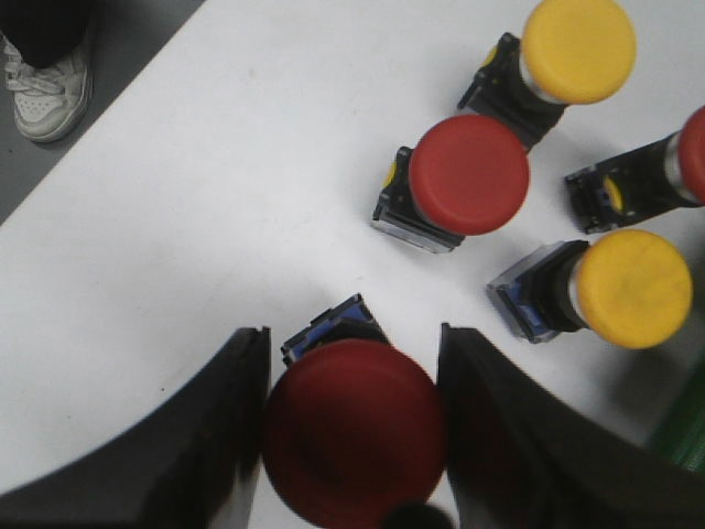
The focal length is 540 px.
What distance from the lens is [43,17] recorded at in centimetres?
74.9

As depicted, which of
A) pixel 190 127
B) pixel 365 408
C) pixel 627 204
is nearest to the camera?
pixel 365 408

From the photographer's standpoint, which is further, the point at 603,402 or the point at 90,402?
the point at 603,402

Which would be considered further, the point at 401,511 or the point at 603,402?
the point at 603,402

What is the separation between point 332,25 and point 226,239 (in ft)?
0.352

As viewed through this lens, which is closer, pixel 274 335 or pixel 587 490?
pixel 587 490

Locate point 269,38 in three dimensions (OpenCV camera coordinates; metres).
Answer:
(-0.037, -0.090, 0.241)

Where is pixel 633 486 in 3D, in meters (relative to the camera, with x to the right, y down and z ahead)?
(0.032, 0.028, 0.062)

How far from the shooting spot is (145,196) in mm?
228

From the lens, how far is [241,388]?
0.096 metres

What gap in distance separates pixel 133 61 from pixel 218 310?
2.924ft

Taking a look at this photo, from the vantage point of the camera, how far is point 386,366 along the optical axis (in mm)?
108

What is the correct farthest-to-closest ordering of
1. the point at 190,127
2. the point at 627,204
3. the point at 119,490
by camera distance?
the point at 190,127
the point at 627,204
the point at 119,490

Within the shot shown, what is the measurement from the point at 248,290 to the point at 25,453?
105 mm

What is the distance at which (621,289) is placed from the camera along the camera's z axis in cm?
17.0

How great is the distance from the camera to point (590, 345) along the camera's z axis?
0.246m

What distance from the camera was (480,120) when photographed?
0.557 ft

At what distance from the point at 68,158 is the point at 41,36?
0.691m

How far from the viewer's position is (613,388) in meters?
0.245

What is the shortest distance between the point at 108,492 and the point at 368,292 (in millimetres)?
178

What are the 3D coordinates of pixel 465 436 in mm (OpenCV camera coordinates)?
(21, 38, 104)

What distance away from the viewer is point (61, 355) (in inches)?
8.58

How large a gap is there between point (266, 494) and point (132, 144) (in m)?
0.156
